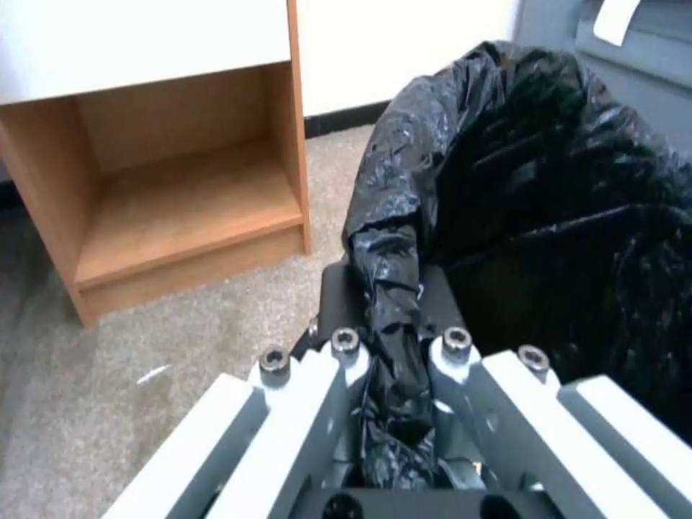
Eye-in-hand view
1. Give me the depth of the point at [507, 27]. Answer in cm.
Approximately 107.6 centimeters.
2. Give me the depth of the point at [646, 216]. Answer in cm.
Approximately 18.3 centimeters.
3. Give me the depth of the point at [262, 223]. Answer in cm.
Approximately 61.8 centimeters.
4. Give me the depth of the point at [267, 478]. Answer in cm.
Approximately 6.2 centimeters.
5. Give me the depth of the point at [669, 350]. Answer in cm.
Approximately 19.1 centimeters.
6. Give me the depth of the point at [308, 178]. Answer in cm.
Approximately 85.7 centimeters.
